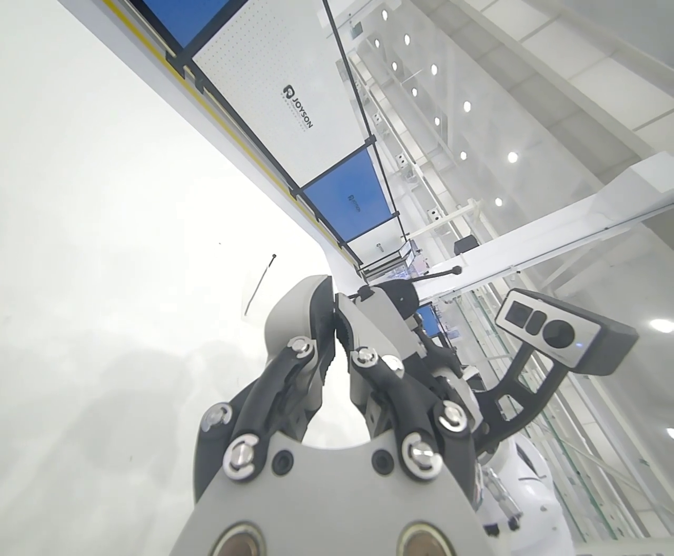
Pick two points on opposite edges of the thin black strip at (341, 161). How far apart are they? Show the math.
True size ≈ 67.2 cm
Edges: (307, 187), (374, 137)
Size in pixels = √((374 - 307)² + (187 - 137)²) = 84 px
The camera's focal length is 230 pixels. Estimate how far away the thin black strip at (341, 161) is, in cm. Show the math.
Depth = focal length · true size / size in pixels = 230 · 67.2 / 84 = 184.0 cm
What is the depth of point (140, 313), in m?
0.18
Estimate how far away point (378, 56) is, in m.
5.01
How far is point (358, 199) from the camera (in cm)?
229.6
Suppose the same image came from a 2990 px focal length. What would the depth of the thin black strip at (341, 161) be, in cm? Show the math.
Depth = focal length · true size / size in pixels = 2990 · 67.2 / 84 = 2392.0 cm
